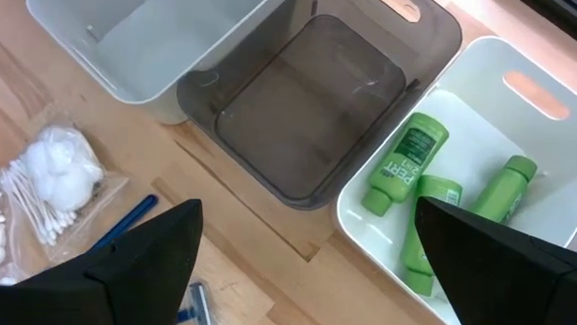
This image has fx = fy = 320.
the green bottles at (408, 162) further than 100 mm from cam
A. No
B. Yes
B.
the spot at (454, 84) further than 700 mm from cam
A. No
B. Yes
A.
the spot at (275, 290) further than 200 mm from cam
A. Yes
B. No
A.
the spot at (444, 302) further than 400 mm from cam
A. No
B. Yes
A.
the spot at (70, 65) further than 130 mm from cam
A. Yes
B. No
A.
